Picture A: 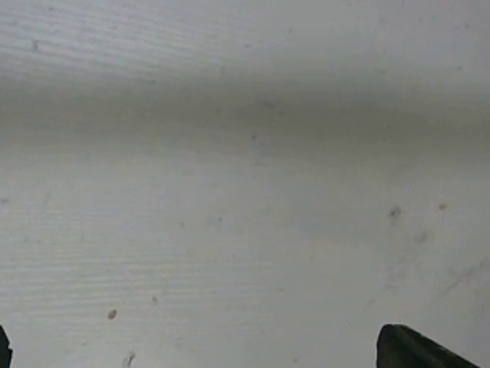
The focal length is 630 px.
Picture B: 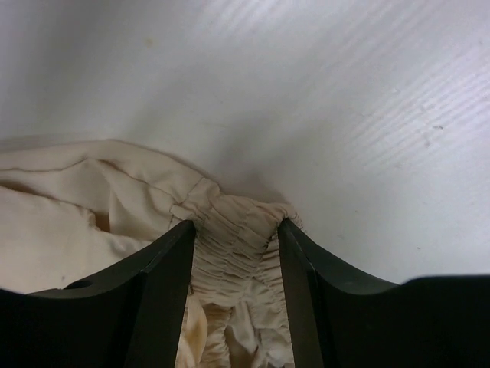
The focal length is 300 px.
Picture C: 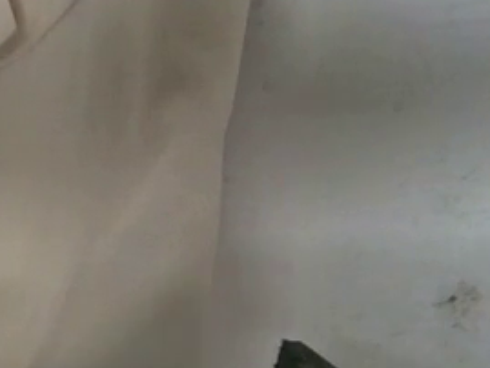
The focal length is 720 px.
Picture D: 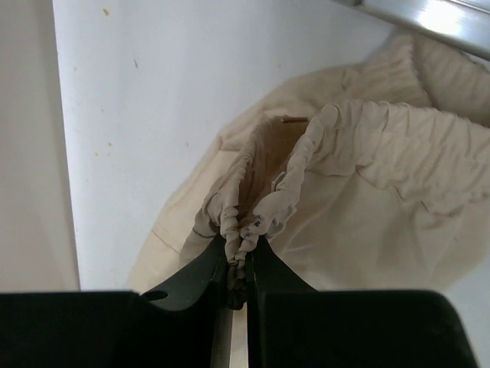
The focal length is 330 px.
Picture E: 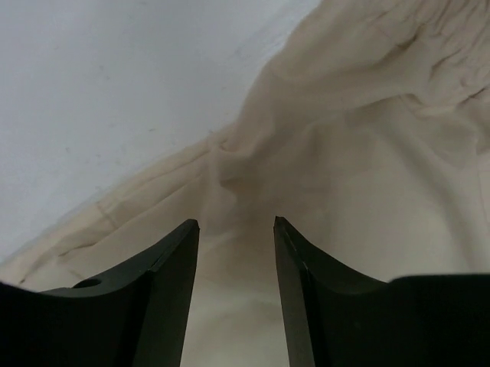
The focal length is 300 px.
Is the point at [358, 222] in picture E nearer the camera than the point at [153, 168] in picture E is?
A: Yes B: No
A
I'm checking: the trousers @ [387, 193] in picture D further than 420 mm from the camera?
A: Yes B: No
B
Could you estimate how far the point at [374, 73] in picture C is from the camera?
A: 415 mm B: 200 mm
B
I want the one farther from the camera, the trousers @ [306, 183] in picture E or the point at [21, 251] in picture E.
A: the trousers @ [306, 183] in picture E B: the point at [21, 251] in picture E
B
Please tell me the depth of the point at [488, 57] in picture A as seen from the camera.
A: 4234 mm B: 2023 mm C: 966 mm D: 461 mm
D
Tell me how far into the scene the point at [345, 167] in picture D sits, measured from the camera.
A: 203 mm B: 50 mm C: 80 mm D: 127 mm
A
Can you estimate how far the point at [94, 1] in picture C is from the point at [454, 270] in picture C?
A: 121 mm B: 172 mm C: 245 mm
A
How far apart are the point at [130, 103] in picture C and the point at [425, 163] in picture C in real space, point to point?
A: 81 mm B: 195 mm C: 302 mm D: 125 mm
A
